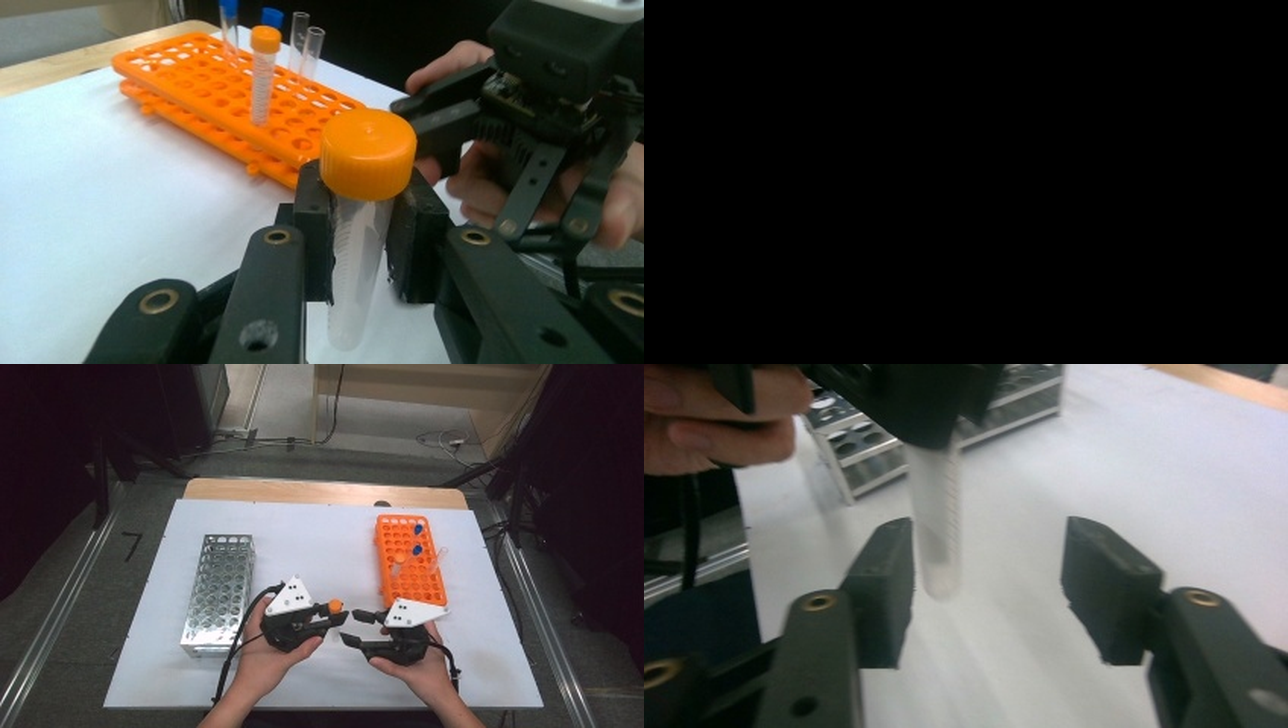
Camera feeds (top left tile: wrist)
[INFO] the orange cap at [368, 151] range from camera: 8.0 cm
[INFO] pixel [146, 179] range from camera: 28.4 cm
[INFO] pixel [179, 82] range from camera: 31.7 cm
